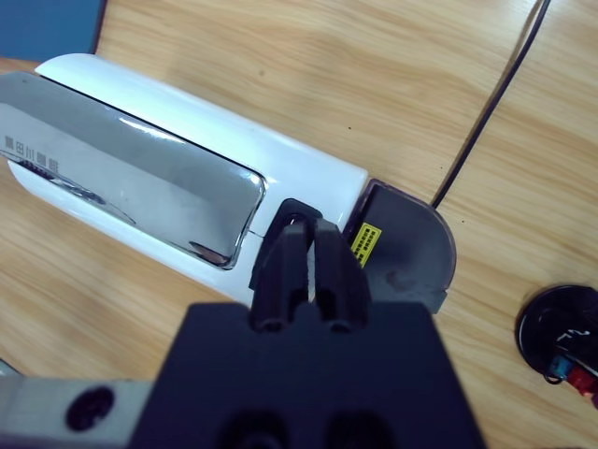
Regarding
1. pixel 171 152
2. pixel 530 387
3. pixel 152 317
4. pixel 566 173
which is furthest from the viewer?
pixel 152 317

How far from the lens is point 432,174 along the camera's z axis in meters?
0.323

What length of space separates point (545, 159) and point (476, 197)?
82mm

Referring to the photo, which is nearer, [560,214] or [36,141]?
[36,141]

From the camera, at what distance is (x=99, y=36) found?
1.199 ft

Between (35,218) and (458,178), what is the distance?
586 millimetres

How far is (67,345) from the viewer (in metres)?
0.415

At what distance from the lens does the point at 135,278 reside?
0.389 m

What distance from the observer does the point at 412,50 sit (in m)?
0.314

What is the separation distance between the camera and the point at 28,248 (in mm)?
412

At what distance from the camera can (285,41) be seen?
333 mm

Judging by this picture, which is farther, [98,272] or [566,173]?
[98,272]

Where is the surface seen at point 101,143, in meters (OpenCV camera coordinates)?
(-0.102, -0.047, 0.137)

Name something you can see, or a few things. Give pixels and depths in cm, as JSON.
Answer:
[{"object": "chrome lid", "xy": [131, 178], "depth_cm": 13.6}]

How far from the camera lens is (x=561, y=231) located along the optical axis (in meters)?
0.308

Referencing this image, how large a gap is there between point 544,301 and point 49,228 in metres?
0.660

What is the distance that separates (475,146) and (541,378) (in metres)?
0.285

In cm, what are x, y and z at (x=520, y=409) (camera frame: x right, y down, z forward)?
(26.0, 20.9, 33.0)
